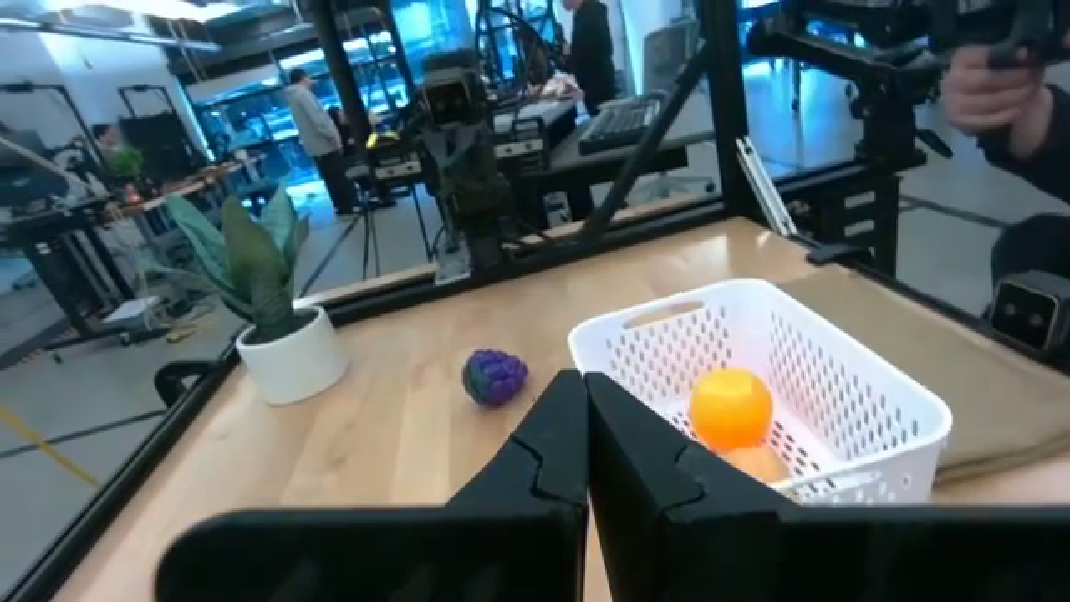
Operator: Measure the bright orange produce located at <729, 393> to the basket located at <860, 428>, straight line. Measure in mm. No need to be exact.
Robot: The distance is about 75 mm.
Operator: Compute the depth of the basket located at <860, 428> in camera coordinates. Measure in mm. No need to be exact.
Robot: It's 299 mm away.
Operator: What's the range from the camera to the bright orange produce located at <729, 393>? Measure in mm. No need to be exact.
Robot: 348 mm, roughly.
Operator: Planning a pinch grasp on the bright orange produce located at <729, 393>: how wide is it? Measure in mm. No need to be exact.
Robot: Best guess: 51 mm.
